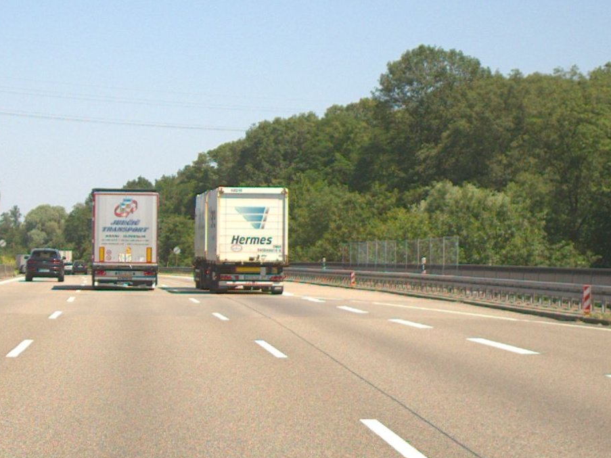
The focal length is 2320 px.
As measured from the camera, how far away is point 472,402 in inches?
920

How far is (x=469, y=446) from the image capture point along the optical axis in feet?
59.7

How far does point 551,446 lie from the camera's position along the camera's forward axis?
1804cm

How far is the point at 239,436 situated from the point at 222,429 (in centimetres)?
90

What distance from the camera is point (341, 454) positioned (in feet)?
56.6

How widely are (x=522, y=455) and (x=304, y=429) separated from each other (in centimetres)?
277

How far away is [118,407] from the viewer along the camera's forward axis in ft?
72.2

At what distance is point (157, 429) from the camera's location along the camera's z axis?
64.0 ft

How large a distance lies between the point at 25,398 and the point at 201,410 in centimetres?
243

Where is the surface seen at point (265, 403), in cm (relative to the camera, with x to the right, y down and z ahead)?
(-39, 170, 2277)

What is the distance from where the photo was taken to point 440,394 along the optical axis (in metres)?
24.6

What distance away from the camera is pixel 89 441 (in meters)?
18.2

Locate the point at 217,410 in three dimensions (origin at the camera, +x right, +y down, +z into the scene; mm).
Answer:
(-816, 1678, 21571)

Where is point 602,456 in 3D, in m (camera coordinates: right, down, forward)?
(2.21, 1.68, 17.42)

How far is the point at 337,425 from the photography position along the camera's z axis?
20.1 m

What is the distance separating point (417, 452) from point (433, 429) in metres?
2.33
